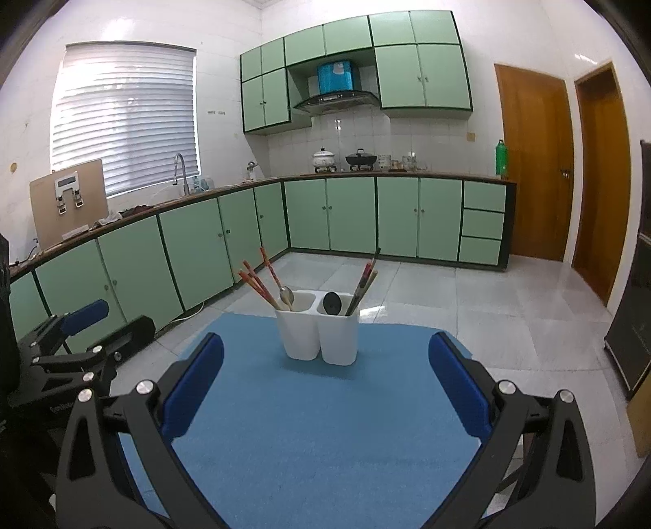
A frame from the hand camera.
What's the distance to point (245, 422) from the camera position?
=> approximately 1 ft
Measure point (463, 144) to point (419, 316), straight line.
=> approximately 6 ft
How far is point (270, 190) from where the picture was taken?
=> approximately 7 ft
how far away is point (419, 316) from the camera in this shot
=> approximately 5 ft
